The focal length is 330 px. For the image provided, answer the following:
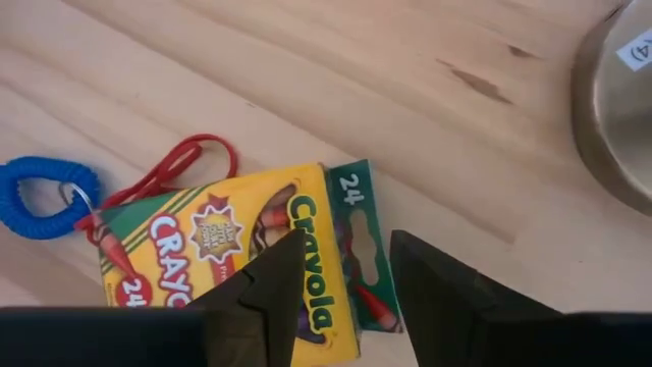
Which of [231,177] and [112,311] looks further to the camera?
[231,177]

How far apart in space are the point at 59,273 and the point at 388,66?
0.642 ft

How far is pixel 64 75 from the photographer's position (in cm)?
17.6

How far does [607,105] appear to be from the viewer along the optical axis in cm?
11.5

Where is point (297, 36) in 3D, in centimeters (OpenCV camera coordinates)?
(-1.2, -6.9, 15.3)

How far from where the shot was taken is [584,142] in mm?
125

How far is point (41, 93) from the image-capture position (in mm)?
178

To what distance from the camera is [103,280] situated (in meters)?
0.155

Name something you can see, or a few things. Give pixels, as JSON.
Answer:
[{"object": "blue coiled band", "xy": [41, 196]}]

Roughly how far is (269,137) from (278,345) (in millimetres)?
102

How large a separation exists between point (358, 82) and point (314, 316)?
0.099 m

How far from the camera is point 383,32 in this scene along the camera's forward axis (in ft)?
0.477

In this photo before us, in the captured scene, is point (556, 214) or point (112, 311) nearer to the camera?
point (112, 311)

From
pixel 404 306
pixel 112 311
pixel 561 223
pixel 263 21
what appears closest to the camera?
pixel 112 311

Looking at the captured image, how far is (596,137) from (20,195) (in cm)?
27.0

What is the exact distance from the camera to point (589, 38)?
0.421ft

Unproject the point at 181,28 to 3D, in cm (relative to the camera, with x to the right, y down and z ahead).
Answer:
(-7.0, -7.9, 16.4)

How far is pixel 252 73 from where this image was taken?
0.512 ft
